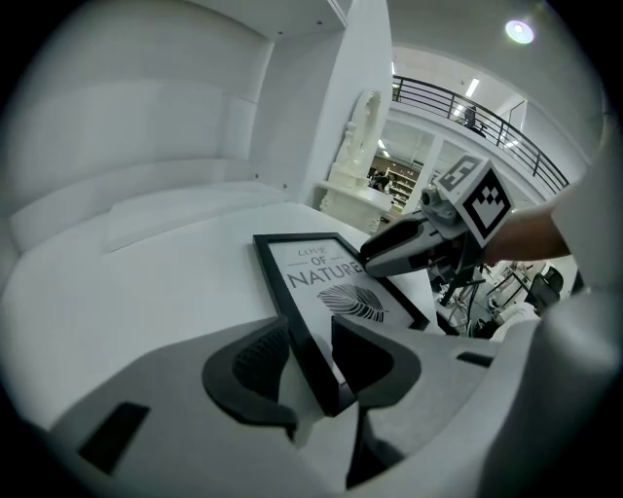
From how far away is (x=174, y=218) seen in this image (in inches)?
7.41

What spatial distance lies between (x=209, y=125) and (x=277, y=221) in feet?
1.158

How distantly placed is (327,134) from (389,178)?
180.55 inches

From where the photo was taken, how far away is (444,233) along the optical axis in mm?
126

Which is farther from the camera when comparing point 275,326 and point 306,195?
point 306,195

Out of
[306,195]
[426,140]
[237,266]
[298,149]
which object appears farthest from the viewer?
[426,140]

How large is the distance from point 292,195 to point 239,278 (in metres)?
0.317

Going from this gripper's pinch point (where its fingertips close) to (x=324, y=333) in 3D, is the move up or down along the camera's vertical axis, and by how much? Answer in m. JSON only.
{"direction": "down", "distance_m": 0.021}

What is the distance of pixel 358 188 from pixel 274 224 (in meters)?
1.072

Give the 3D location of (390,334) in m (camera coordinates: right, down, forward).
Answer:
(0.041, 0.044, 0.062)

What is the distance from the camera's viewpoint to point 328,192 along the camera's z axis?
35.74 inches

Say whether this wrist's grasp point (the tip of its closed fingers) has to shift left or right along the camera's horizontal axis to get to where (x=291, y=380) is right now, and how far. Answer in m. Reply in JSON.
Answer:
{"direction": "left", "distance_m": 0.021}

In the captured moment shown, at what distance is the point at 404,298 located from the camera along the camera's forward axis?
0.149m

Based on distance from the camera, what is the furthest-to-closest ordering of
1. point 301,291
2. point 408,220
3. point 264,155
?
point 264,155, point 408,220, point 301,291

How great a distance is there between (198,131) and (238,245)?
1.216 ft

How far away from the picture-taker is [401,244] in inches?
6.46

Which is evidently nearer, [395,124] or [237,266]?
[237,266]

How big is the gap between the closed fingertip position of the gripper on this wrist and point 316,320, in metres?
0.017

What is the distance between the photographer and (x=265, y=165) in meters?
0.420

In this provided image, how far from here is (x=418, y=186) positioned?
292.5cm

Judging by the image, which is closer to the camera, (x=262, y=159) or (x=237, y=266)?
(x=237, y=266)

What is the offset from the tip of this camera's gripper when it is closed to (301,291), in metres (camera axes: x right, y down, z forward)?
(-0.016, -0.010, 0.031)

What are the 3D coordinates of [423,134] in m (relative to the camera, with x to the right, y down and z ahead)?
(2.725, -2.683, 2.443)

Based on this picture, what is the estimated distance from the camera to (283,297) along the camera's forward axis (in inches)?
5.19

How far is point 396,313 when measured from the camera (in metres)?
0.136

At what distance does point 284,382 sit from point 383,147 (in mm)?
5845

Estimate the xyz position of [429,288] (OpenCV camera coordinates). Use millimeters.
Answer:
(220, 76, 219)
